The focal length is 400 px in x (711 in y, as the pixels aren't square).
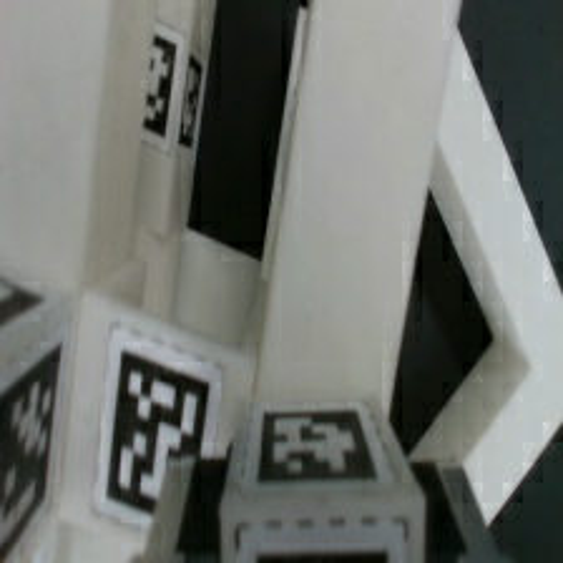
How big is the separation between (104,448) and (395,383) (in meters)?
0.14

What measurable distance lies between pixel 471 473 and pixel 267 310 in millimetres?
120

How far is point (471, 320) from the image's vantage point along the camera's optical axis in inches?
7.52

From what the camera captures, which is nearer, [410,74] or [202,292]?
[410,74]

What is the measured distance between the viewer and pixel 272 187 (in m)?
0.18

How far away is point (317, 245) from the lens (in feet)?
0.28

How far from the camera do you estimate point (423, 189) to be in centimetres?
8.7

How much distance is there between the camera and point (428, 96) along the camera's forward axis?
0.09 meters

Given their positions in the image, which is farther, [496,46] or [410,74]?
[496,46]

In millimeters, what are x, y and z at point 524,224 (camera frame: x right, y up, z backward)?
(94, 12, -158)

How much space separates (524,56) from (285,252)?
0.505ft

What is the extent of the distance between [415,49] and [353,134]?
0.054 feet

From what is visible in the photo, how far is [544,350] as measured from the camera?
16.3 centimetres

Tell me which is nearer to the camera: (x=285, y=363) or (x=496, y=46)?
(x=285, y=363)

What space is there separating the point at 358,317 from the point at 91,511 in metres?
0.07

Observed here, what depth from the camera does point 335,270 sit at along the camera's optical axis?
0.286 feet

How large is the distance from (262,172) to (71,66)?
0.10m

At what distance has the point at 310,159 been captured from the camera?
8.5cm

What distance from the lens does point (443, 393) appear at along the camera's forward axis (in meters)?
0.19

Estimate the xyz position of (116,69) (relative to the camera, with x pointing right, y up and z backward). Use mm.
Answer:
(-38, 26, -89)

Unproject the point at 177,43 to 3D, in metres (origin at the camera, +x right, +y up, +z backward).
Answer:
(-0.041, 0.049, -0.149)
